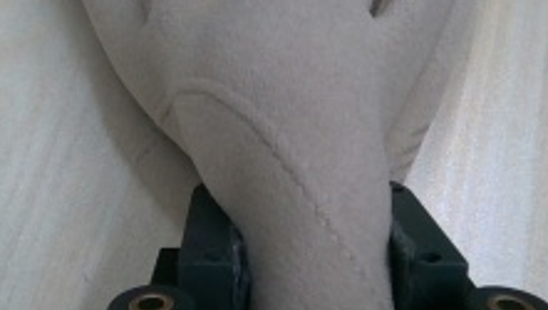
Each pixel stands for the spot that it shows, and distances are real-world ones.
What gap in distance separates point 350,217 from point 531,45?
108 millimetres

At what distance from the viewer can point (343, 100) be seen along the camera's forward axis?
0.090 metres

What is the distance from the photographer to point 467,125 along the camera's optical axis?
14.5 cm

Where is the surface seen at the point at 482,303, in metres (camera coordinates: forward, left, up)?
(0.072, -0.028, -0.020)

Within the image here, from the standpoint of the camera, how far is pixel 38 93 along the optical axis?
12.5cm

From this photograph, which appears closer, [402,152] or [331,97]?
[331,97]

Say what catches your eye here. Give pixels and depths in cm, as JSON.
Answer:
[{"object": "glove", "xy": [271, 75], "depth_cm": 8.8}]

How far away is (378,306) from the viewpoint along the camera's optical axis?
0.078 m

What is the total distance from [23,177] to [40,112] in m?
0.016

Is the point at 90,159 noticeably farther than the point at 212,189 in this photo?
Yes

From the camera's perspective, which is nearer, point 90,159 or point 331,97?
point 331,97

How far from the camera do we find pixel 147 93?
105 mm

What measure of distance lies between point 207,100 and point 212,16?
0.057 feet

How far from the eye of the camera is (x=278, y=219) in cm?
8.2

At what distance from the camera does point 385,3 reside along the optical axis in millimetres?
116

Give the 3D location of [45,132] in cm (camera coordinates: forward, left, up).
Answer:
(12.1, 5.2, 0.5)

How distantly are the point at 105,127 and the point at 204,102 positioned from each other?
0.152ft

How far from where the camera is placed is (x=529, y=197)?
0.456ft
